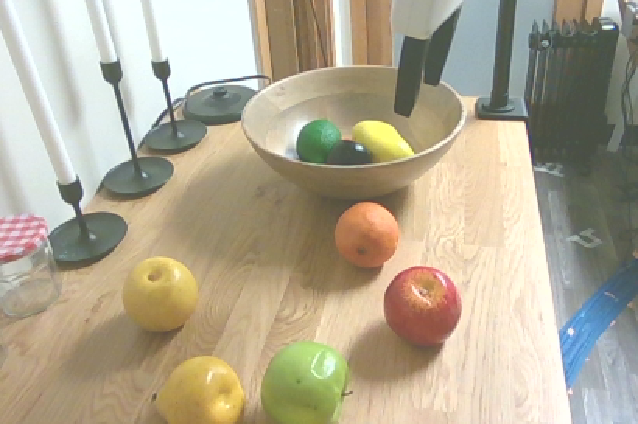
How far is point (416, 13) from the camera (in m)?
0.515
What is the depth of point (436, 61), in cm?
67.6
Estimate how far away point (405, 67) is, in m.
0.590
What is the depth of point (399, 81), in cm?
60.3
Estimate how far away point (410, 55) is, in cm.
57.9
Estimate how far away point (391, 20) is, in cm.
52.9
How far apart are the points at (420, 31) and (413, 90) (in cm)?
8.9
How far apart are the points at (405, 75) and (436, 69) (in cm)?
9.8
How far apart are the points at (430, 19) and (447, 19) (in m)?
0.141
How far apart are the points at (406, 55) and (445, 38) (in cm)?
10.0
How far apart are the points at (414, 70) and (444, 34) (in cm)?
9.6
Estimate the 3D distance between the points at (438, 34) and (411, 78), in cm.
9.6
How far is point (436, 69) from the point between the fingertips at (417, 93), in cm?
4.3
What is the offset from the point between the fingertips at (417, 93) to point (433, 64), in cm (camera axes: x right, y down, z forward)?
2.0, -3.4, 2.0
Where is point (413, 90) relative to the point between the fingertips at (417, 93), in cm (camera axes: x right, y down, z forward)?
-1.4, 0.2, -5.7
